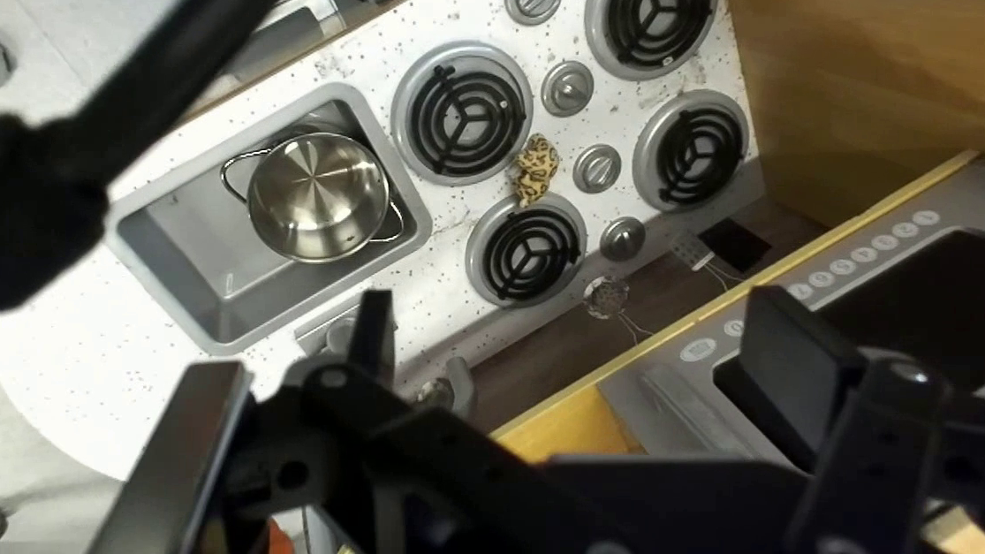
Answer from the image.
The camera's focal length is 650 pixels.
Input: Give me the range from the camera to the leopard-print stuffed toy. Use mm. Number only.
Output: 625
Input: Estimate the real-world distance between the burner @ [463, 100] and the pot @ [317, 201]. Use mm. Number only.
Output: 167
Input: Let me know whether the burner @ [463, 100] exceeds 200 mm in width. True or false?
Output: false
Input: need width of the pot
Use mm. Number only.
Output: 131
